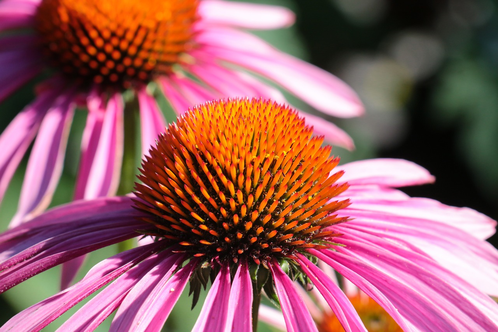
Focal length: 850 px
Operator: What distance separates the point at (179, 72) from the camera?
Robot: Estimated at 7.0 in.
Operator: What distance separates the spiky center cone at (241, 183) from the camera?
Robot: Estimated at 5.0 in.
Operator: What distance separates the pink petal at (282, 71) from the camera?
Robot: Estimated at 7.2 in.
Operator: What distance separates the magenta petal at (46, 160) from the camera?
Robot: Estimated at 6.4 in.
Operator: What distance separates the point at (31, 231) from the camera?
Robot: Estimated at 5.5 in.
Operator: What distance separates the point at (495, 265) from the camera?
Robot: Estimated at 5.2 in.
